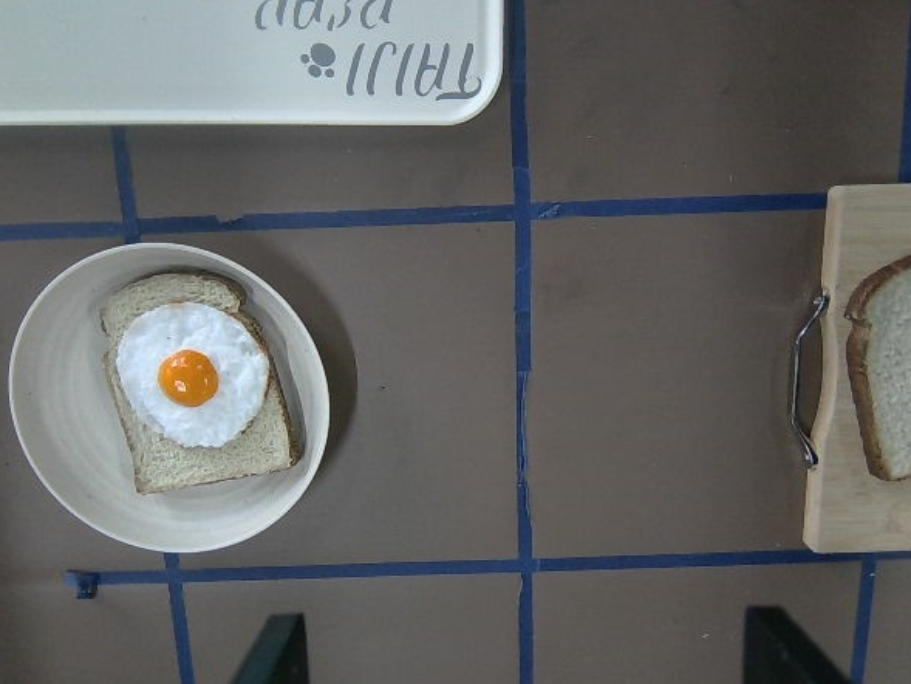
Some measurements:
[request] In the wrist camera, up or down from the end effector centerline, how far is the tray at pixel (53,58)?
[A] up 210 mm [B] down 210 mm
[reply] A
[request] To get my fingers lined up with the tray at pixel (53,58), which way and how far do I move sideways?
[A] right 258 mm [B] left 258 mm
[reply] B
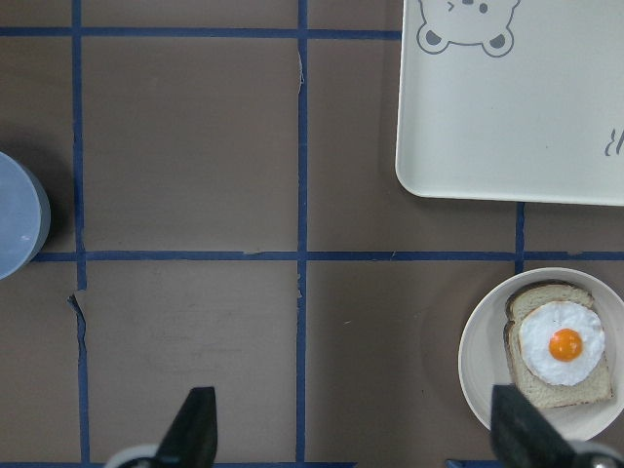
[request] In the wrist camera, up or down from the end effector centerline, how far is the tray at pixel (512,90)?
[A] up 176 mm [B] down 176 mm
[reply] A
[request] To get my fingers lined up with the tray at pixel (512,90), which way and how far do I move sideways?
[A] left 198 mm [B] right 198 mm
[reply] B
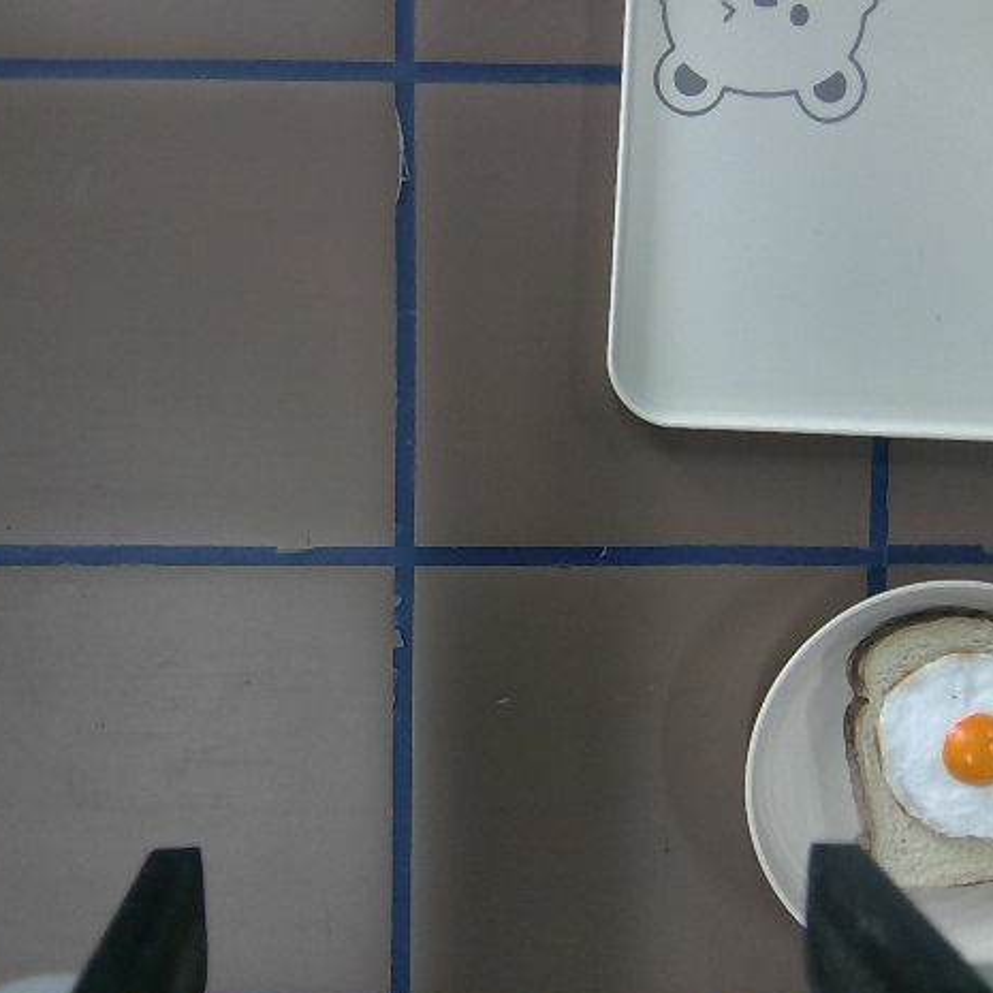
[request] In the wrist camera, up or down from the end effector centerline, how far is the tray at pixel (857,208)?
[A] up 171 mm [B] down 171 mm
[reply] A
[request] To get my fingers lined up with the tray at pixel (857,208), which way and how far do I move sideways?
[A] right 201 mm [B] left 201 mm
[reply] A
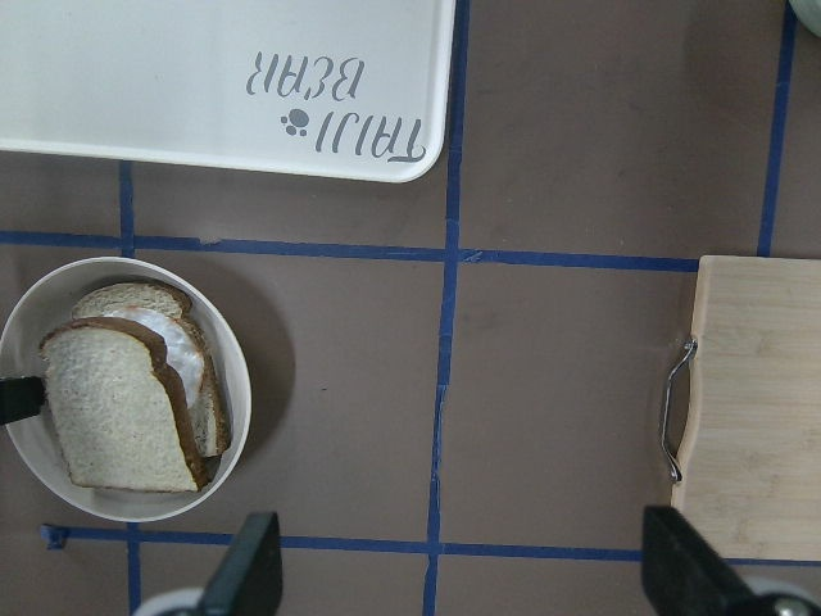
[request] To get my fingers lined up with the cutting board at pixel (748,490), which way and how far do I move sideways?
[A] left 248 mm [B] right 248 mm
[reply] B
